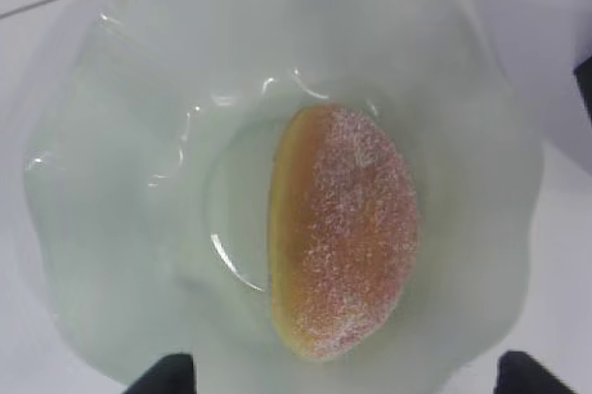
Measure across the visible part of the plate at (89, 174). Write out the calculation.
Real size ≈ 23.0 cm
Edge pixels: (30, 211), (541, 177)
Apparent size = √((541 - 30)² + (211 - 177)²) = 512 px
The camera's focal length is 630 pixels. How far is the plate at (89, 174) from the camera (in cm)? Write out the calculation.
Distance from the camera = focal length · real size / apparent size = 630 · 23.0 / 512 = 28.3 cm
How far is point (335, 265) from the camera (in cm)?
25.9
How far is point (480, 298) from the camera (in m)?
0.29
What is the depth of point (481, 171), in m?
0.28
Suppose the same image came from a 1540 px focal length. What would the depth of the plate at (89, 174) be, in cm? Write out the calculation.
Distance from the camera = focal length · real size / apparent size = 1540 · 23.0 / 512 = 69.2 cm
